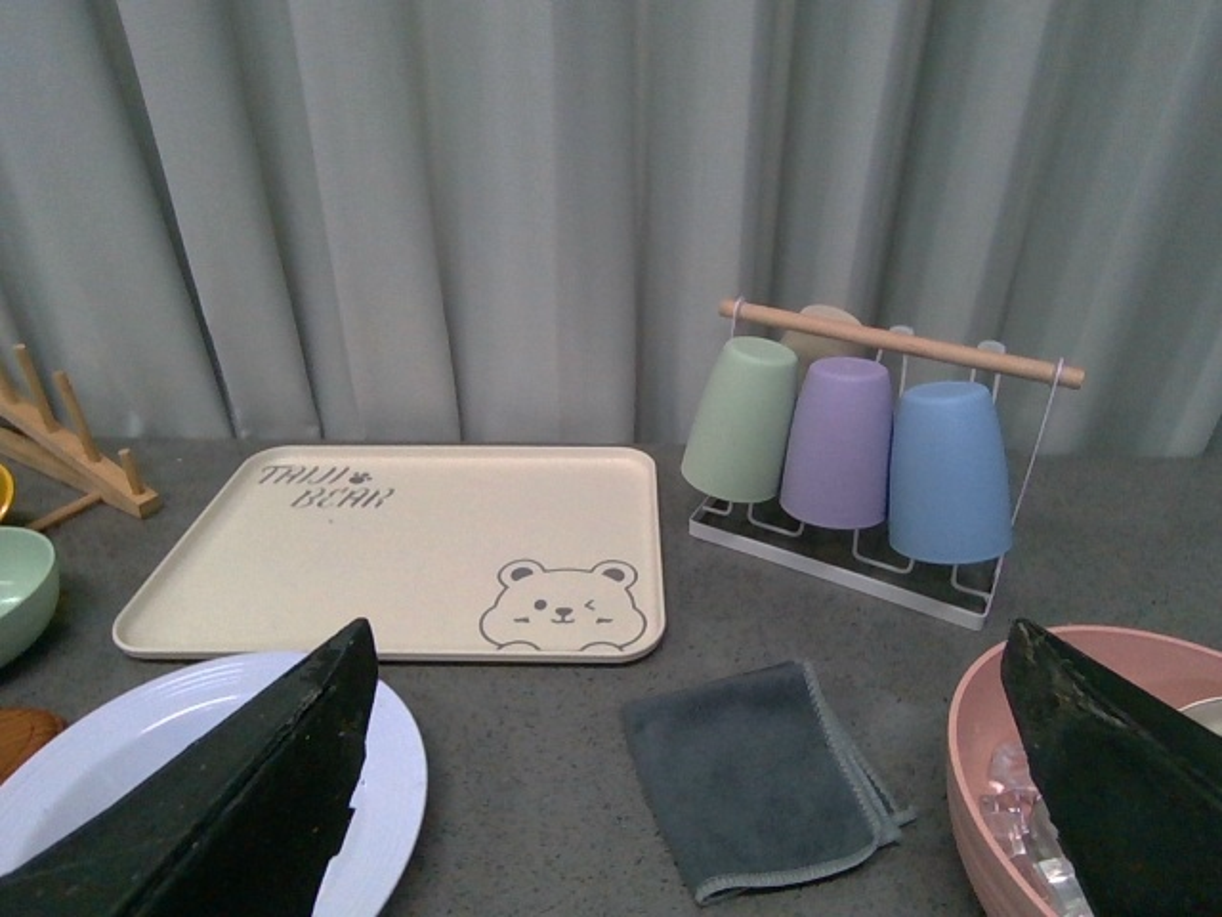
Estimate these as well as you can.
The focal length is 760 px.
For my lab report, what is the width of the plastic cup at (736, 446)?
Approximately 67 mm.
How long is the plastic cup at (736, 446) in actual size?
It comes to about 122 mm.
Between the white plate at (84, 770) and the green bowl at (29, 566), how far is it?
Approximately 214 mm.
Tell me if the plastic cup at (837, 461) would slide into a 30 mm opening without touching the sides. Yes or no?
No
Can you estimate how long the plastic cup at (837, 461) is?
It's about 119 mm long.
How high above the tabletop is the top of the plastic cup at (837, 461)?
Its top is 161 mm up.
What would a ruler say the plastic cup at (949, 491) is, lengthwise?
120 mm or so.
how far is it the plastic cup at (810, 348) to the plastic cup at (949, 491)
It comes to 149 mm.
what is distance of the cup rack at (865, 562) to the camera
Close to 584 mm.
